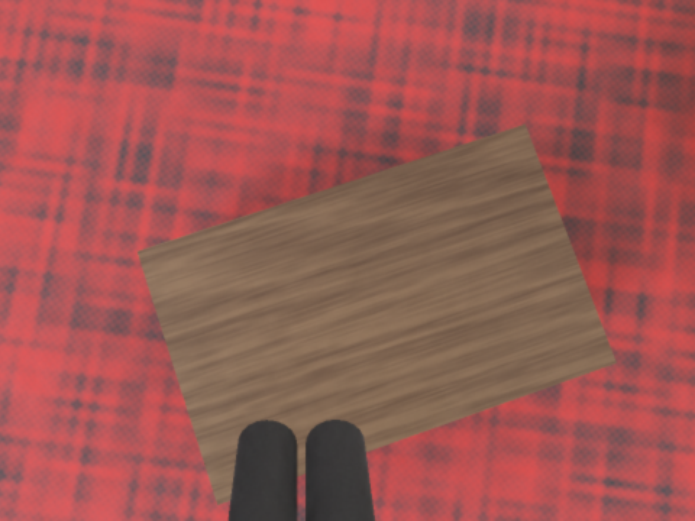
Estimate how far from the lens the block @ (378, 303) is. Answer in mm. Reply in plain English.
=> From where the picture was taken, the block @ (378, 303) is about 156 mm away.
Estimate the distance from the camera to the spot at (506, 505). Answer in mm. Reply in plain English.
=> From where the picture was taken, the spot at (506, 505) is about 196 mm away.
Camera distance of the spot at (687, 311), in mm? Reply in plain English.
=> The spot at (687, 311) is at a depth of 207 mm.
